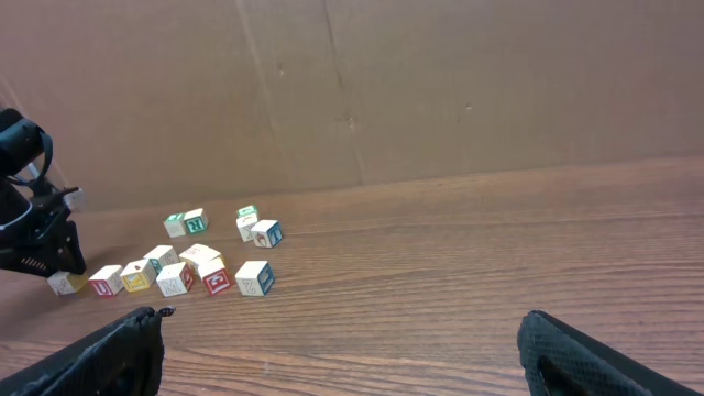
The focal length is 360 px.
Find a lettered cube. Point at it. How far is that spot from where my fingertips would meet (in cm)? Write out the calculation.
Where the fingertips would meet: pixel (348, 327), depth ~ 9.5 cm
Lettered cube: pixel (174, 279), depth ~ 44.9 cm
Ahead = object depth - fingertip depth = 44.9 - 9.5 = 35.4 cm
Right of the fingertips ~ -22.1 cm
Down from the fingertips ~ 7.1 cm
Straight-line distance = sqrt(ahead**2 + right**2 + down**2) = sqrt(35.4**2 + (-22.1)**2 + 7.1**2) = 42.3 cm
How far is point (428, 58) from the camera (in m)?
0.538
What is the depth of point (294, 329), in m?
0.361
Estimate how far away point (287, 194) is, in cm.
69.2
